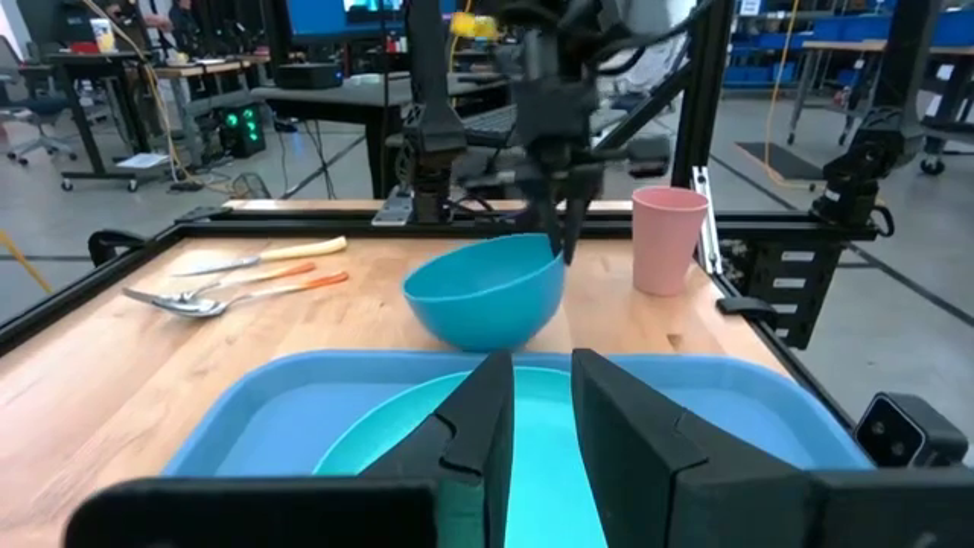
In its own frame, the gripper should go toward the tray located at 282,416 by 0.171 meters left and 0.172 meters down.
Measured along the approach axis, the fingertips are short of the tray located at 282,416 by 0.220 meters.
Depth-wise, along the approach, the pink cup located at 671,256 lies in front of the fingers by 0.396 meters.
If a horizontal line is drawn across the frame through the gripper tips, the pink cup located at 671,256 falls above it.
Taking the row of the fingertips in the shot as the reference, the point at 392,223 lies above it.
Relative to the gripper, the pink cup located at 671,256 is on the right.
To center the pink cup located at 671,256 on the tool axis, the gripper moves 0.178 meters right and 0.098 meters down.
